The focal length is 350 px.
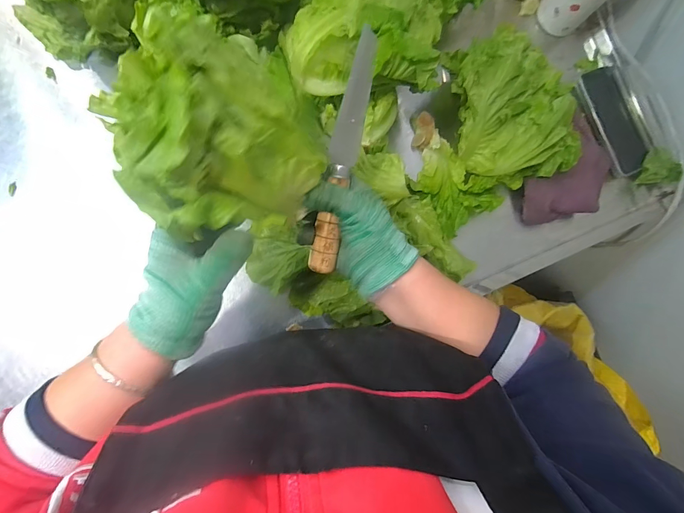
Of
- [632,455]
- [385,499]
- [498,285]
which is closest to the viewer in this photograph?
[385,499]

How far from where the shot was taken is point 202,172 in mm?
211

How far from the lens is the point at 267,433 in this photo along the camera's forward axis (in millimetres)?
203

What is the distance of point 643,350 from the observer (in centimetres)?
80.6

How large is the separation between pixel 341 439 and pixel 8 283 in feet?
1.521

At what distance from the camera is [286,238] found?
0.440 meters

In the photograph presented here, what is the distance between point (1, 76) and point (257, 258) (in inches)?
14.94

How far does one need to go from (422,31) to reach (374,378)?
1.193 ft

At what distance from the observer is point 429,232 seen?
44.4cm

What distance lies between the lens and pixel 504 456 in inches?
7.28

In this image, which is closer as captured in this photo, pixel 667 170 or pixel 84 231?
pixel 84 231

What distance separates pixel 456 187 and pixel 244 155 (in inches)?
12.77

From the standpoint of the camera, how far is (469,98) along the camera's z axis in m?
0.429

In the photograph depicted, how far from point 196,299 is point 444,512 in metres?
0.187

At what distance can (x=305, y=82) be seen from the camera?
1.190ft

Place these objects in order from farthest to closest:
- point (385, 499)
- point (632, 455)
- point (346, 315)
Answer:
1. point (346, 315)
2. point (632, 455)
3. point (385, 499)

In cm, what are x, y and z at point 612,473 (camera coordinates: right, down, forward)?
(15.2, 12.1, 19.6)

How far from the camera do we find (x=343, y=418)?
8.36 inches

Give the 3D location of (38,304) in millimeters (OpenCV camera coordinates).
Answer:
(-369, 58, 438)

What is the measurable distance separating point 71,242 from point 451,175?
49.7 centimetres

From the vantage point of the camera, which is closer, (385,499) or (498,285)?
(385,499)

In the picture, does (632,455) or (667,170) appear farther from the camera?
(667,170)

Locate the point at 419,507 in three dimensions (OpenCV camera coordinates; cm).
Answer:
(3.8, 12.2, 17.2)
